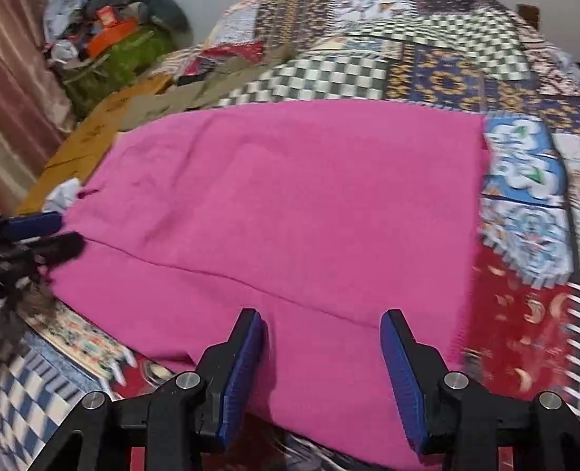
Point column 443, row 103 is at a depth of 30.8cm.
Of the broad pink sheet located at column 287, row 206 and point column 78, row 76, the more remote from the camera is point column 78, row 76.
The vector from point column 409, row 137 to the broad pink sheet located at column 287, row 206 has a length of 10.8cm.
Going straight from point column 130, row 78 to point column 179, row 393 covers 172.9cm.
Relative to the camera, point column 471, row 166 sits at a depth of 19.6cm.
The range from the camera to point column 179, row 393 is 7.1cm.
